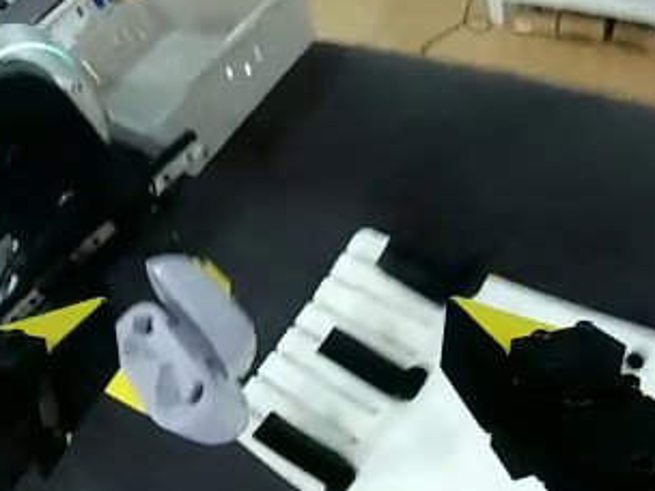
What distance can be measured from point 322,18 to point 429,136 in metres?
1.855

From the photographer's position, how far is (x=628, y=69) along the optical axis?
1.190 m

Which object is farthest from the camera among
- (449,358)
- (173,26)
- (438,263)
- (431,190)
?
(173,26)

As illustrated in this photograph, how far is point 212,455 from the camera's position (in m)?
0.262

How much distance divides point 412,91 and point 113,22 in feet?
1.521

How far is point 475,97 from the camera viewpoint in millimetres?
346

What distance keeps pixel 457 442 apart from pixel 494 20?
168.9cm

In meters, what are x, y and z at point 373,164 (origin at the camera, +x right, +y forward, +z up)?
(0.036, 0.346, 0.062)

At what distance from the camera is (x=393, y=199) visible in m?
0.324

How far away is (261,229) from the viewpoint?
13.84 inches

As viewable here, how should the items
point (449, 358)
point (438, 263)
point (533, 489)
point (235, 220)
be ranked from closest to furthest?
point (449, 358) → point (533, 489) → point (438, 263) → point (235, 220)

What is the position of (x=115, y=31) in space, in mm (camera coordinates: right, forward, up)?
(-310, 557, 301)

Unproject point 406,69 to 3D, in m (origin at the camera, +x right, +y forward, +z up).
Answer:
(0.074, 0.392, 0.158)

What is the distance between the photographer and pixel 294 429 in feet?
0.764

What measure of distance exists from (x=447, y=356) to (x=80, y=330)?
8.7 cm

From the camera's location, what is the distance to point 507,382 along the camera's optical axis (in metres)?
0.078

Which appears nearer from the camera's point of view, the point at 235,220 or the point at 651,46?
the point at 235,220

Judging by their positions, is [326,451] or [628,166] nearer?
[326,451]

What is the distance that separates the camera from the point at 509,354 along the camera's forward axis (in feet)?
0.263

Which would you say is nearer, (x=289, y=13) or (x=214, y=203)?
(x=214, y=203)

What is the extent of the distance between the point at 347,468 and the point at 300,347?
0.089 meters

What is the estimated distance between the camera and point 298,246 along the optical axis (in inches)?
13.07

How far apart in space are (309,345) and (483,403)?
0.653ft
